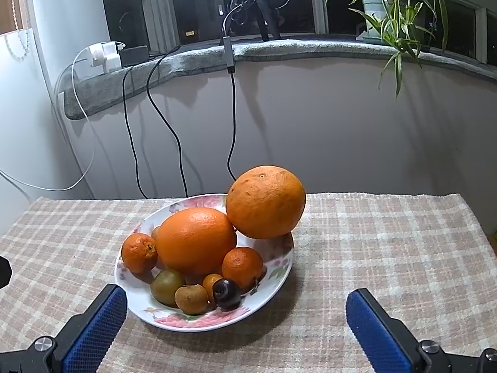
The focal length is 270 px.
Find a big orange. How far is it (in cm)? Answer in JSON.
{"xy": [265, 202], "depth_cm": 21.4}
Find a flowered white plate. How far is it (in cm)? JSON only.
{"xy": [275, 282], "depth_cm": 21.1}
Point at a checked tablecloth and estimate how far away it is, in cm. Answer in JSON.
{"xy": [383, 252], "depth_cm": 25.2}
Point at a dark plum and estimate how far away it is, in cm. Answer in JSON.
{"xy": [226, 293], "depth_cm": 20.0}
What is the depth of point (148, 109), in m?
0.491
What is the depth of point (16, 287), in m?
0.272
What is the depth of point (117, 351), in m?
0.202
